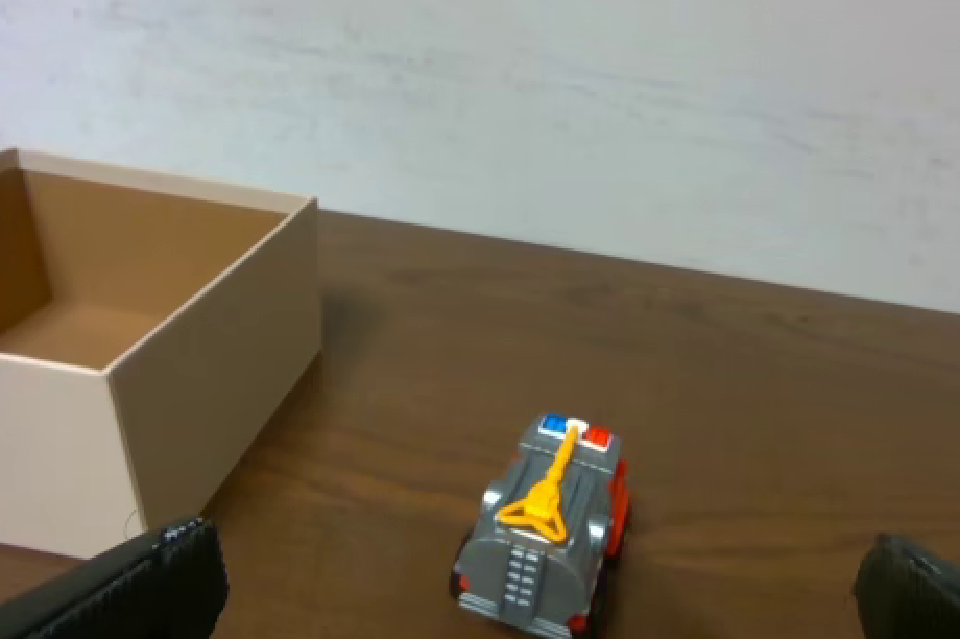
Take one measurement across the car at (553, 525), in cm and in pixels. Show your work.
Physical size ≈ 8.2 cm
Endpoints: (517, 626), (589, 426)
Size in the image = √((589 − 517)² + (626 − 426)²) = 213 px
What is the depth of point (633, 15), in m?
0.51
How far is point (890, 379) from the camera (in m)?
0.49
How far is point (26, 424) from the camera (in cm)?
24.3
